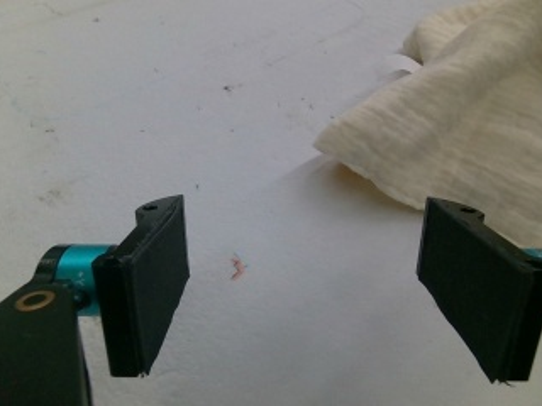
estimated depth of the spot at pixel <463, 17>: 0.25 m.
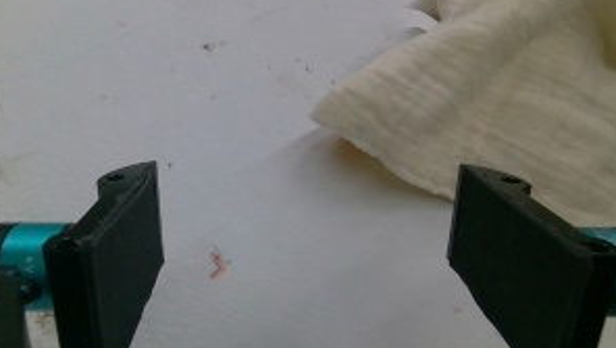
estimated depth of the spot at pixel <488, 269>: 0.09 m.
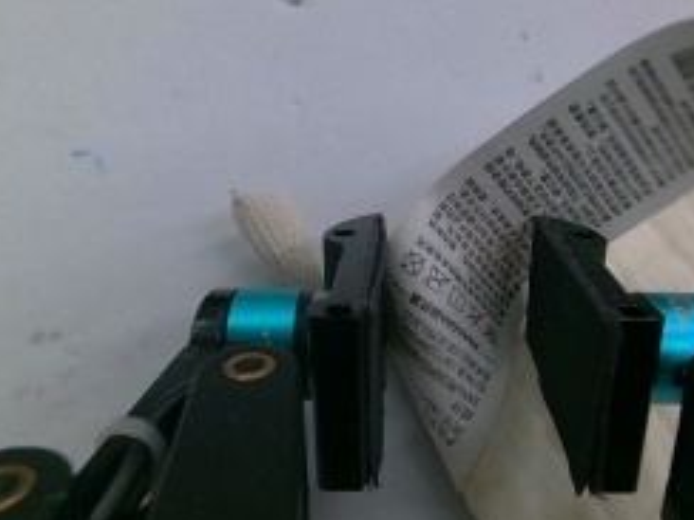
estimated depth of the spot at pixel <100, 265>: 0.11 m.
